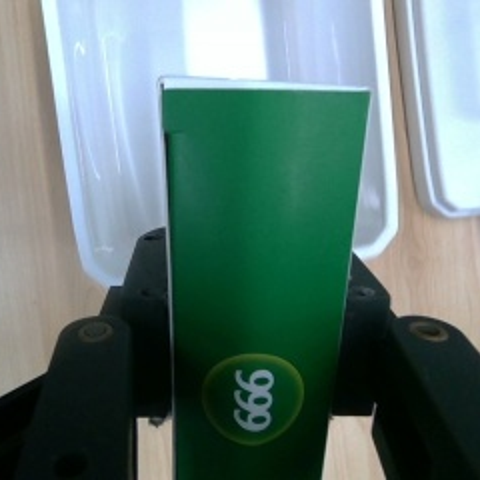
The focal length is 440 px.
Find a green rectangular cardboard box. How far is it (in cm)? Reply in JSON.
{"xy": [263, 139], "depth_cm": 6.4}
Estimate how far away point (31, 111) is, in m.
0.35
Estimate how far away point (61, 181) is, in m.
0.35
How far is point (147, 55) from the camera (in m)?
0.34
